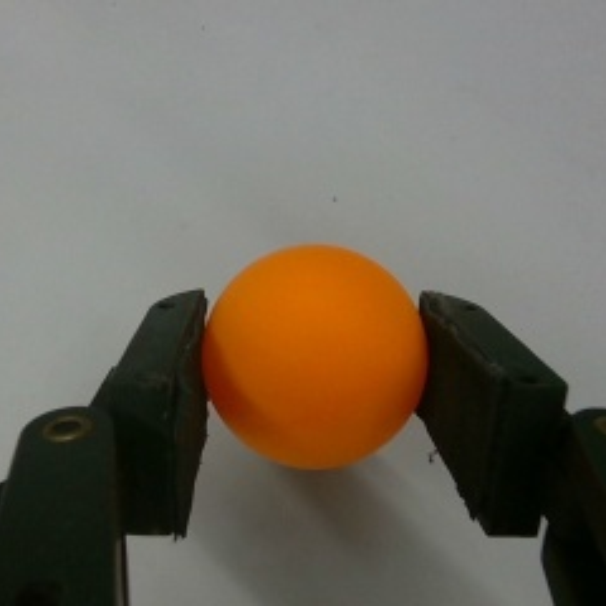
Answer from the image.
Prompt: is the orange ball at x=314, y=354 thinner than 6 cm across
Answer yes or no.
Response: yes

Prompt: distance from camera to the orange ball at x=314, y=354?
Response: Looking through the camera, the orange ball at x=314, y=354 is about 7.8 cm away.

